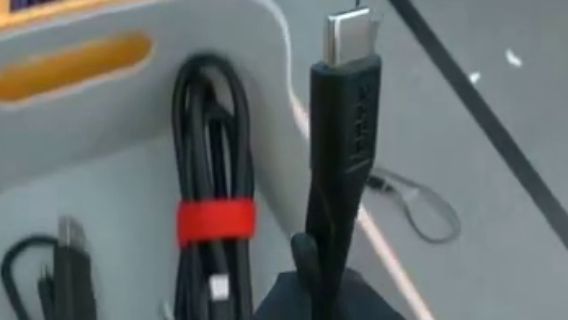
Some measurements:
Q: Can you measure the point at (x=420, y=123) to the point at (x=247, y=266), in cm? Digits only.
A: 129.0
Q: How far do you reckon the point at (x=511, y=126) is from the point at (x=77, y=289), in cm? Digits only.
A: 150.0
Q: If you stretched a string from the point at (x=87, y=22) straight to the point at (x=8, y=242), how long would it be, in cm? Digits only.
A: 9.3
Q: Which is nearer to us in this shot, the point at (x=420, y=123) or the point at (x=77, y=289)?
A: point at (x=77, y=289)
